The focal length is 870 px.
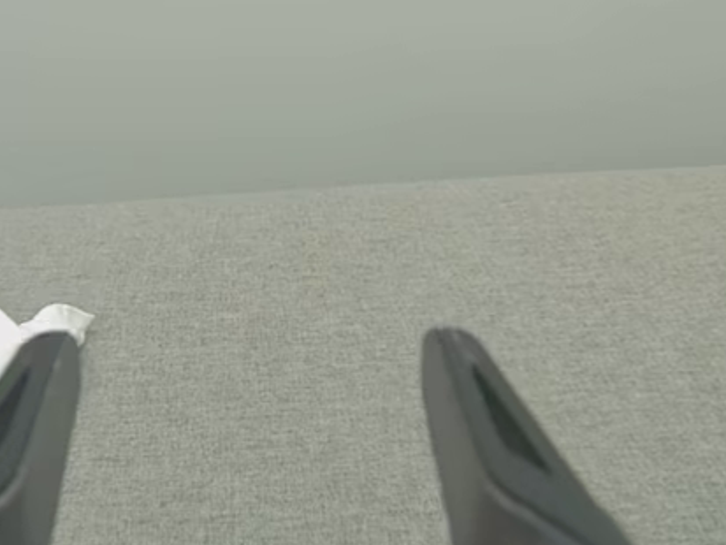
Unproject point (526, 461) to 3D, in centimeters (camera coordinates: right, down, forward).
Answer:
(1.6, 1.8, 8.6)

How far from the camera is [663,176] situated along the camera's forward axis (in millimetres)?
490

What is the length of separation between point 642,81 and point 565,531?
0.647m

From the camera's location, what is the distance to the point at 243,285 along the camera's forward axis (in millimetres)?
373

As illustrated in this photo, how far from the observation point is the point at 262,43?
64.2 cm

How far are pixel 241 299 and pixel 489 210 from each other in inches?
5.71

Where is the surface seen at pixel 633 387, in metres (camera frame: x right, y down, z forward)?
(0.095, 0.042, 0.324)

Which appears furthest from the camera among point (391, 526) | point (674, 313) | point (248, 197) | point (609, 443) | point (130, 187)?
point (130, 187)

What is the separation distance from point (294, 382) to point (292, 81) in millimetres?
390

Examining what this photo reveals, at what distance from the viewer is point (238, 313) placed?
357 millimetres

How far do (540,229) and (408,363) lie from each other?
126 millimetres

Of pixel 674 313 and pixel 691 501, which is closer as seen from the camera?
pixel 691 501

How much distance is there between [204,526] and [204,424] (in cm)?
4.5

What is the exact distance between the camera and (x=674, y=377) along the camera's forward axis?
0.330 meters

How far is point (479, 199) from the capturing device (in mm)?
457

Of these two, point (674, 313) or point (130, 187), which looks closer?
point (674, 313)

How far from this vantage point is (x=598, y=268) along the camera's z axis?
1.280 ft

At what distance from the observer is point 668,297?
37.3 centimetres

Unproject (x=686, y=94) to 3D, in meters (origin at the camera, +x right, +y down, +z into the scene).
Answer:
(0.235, -0.132, 0.683)

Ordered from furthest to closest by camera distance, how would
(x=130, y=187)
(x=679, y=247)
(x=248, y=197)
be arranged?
1. (x=130, y=187)
2. (x=248, y=197)
3. (x=679, y=247)

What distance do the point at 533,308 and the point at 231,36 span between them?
37.3 cm

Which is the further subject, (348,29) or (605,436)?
(348,29)

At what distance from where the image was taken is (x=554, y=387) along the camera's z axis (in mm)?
322
